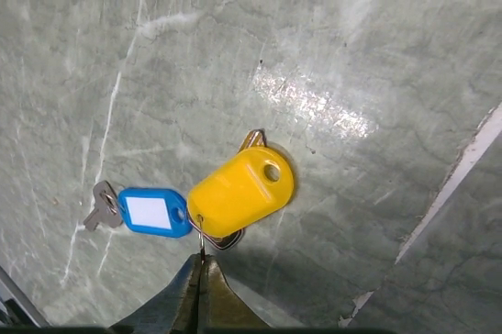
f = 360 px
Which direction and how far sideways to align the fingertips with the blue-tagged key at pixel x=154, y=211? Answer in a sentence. The left/right gap between the gripper fingers and the blue-tagged key at pixel x=154, y=211 measures 22mm to the left.
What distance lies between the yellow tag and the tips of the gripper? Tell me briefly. Distance from the fingertips to the yellow tag: 49mm.
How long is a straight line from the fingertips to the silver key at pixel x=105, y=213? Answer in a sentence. Measured from the fingertips, the silver key at pixel x=105, y=213 is 77mm away.
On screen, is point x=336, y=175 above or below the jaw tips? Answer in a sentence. In the image, point x=336, y=175 is above the jaw tips.
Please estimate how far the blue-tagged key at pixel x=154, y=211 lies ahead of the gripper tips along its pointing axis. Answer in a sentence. Counting only the direction the gripper points, the blue-tagged key at pixel x=154, y=211 is ahead of the jaw tips by 24mm.
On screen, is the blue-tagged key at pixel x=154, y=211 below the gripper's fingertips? No.
